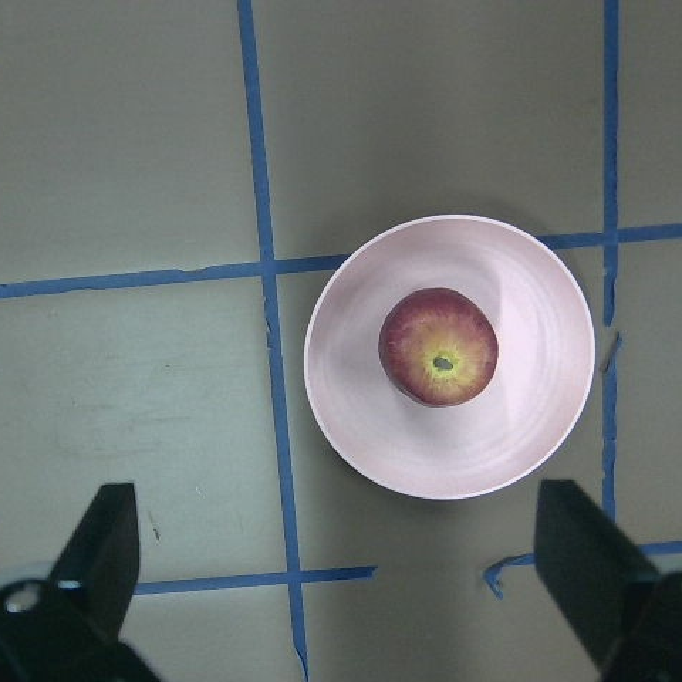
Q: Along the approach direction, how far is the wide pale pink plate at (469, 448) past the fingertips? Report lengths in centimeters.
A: 31.3 cm.
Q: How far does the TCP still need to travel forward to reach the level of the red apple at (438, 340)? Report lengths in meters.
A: 0.251 m in the pointing direction.
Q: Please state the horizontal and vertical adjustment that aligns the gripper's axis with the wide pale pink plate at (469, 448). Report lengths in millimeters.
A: Move the gripper 114 mm right and 107 mm down.
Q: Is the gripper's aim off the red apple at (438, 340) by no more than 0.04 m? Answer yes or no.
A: no
